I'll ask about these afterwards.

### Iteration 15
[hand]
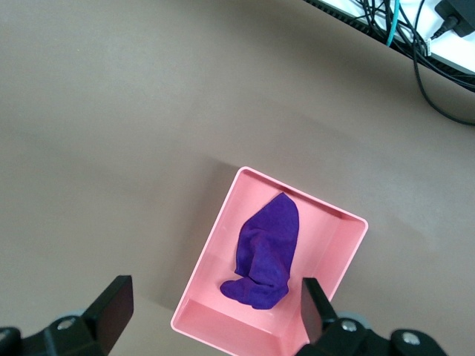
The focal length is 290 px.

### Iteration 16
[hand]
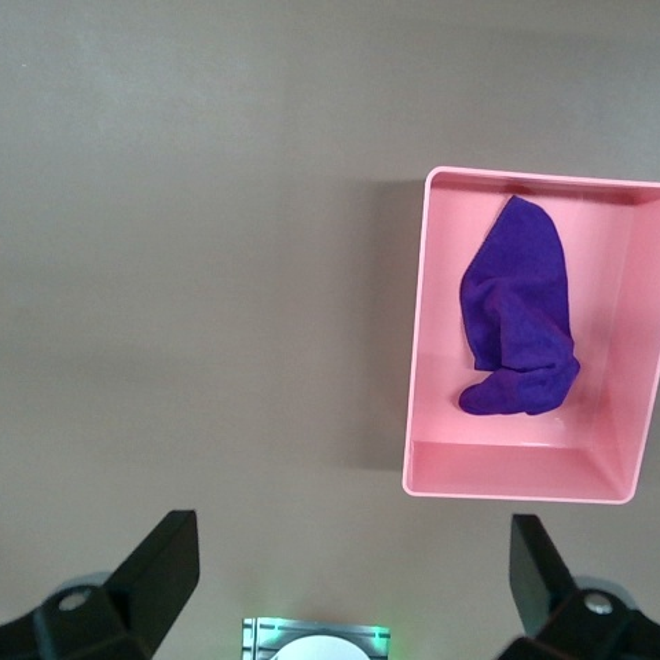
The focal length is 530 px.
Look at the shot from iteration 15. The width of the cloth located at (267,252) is 11.6 cm.
